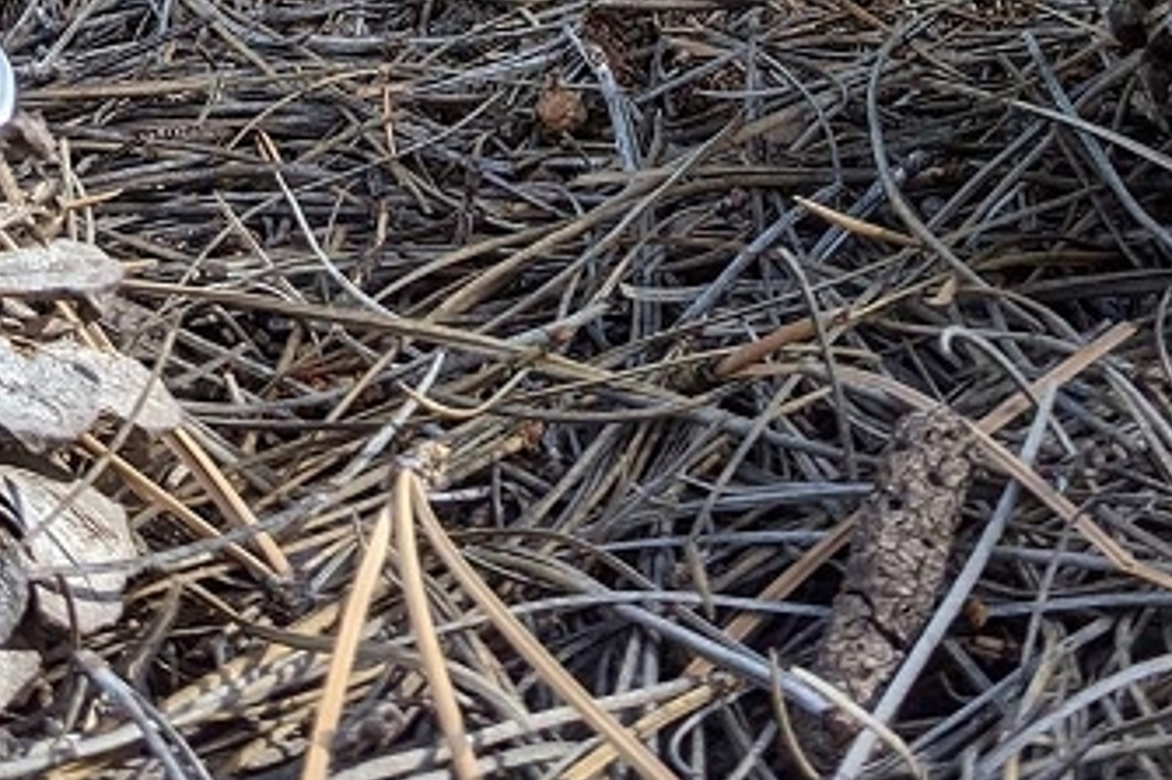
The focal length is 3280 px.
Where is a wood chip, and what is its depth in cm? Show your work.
Pixel: (897, 557)
Edges: (834, 739), (946, 410)
Apparent span = √((946 - 834)² + (739 - 410)²) = 348 px
Real span ≈ 3.8 cm
Depth = focal length × real span / apparent span = 3280 × 3.8 / 348 = 35.8 cm
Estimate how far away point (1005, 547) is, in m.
0.36
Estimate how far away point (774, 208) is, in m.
0.41
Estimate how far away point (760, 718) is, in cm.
35.0
